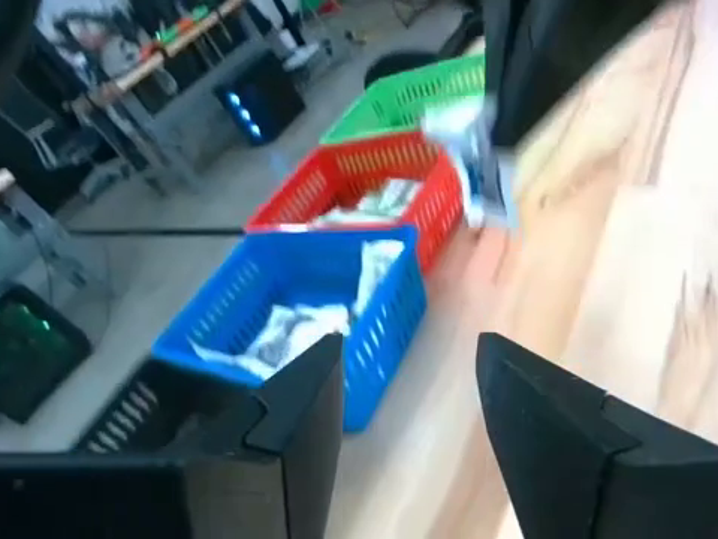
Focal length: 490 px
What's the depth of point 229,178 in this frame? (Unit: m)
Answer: Point 229,178 sits about 3.461 m away.
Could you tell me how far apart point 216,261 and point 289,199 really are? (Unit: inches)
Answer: Close to 90.9 in.
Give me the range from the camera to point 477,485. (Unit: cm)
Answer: Somewhere near 20.8 cm.
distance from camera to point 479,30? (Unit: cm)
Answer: That's 60.1 cm.
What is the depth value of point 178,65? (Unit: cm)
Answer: Depth: 351.0 cm.
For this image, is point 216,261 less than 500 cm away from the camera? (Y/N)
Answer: Y
